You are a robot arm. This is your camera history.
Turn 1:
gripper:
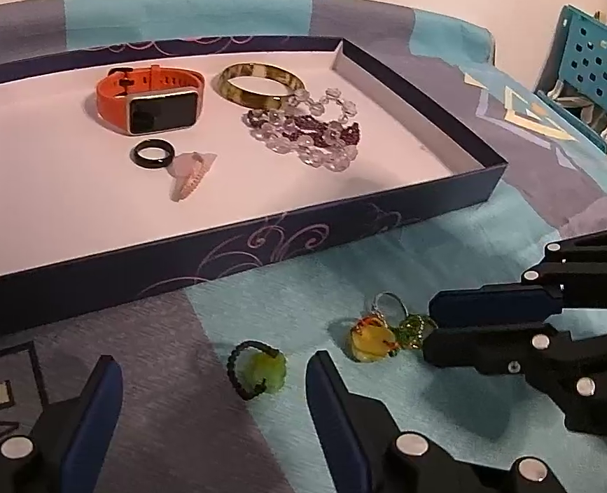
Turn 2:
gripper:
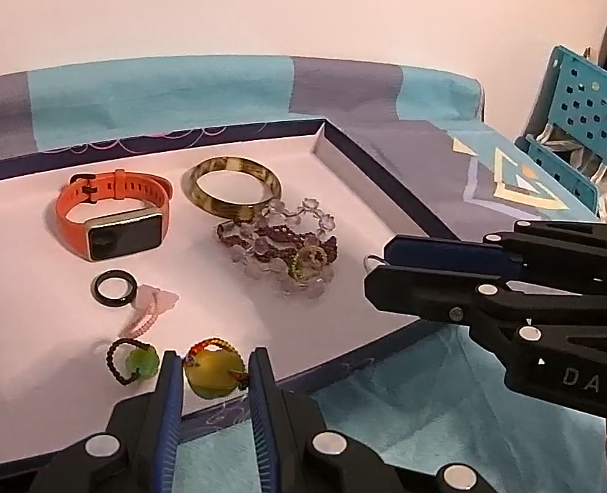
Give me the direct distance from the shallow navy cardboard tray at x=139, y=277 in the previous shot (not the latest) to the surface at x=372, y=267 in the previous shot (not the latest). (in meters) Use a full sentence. The shallow navy cardboard tray at x=139, y=277 in the previous shot (not the latest) and the surface at x=372, y=267 in the previous shot (not the latest) are 0.108 m apart.
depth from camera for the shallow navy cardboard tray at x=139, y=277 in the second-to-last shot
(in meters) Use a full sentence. The distance from the camera to the shallow navy cardboard tray at x=139, y=277 in the second-to-last shot comes out to 0.147 m.
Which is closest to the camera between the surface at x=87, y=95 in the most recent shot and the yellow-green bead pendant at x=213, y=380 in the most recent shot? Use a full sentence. Of the surface at x=87, y=95 in the most recent shot and the yellow-green bead pendant at x=213, y=380 in the most recent shot, nearest the camera position is the yellow-green bead pendant at x=213, y=380 in the most recent shot.
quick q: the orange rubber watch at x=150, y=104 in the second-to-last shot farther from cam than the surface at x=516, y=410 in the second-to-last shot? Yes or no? Yes.
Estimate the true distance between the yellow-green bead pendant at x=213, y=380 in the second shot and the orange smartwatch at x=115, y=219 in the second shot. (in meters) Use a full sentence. The direct distance between the yellow-green bead pendant at x=213, y=380 in the second shot and the orange smartwatch at x=115, y=219 in the second shot works out to 0.122 m.
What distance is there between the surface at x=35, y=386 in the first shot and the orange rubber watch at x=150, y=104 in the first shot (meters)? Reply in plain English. Straight-line distance, the surface at x=35, y=386 in the first shot to the orange rubber watch at x=150, y=104 in the first shot: 0.161 m.
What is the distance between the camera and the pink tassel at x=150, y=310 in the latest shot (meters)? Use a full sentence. The pink tassel at x=150, y=310 in the latest shot is at a depth of 0.191 m.
